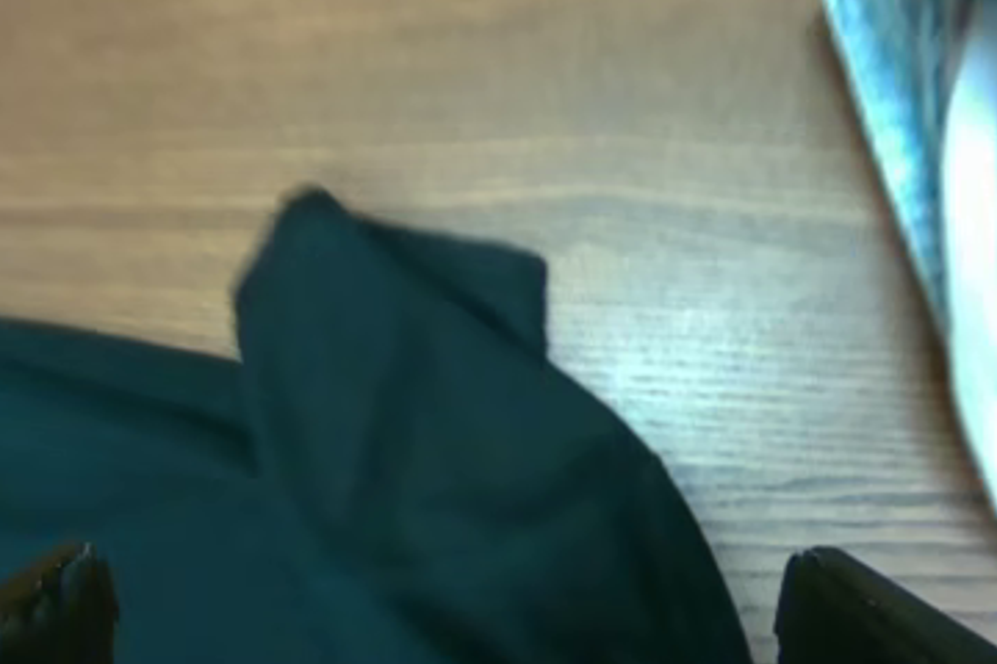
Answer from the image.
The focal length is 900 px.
the black garment at (386,521) along-axis offset from the gripper tips ... 187 millimeters
the black garment at (386,521) side relative to gripper (left/right) ... Left
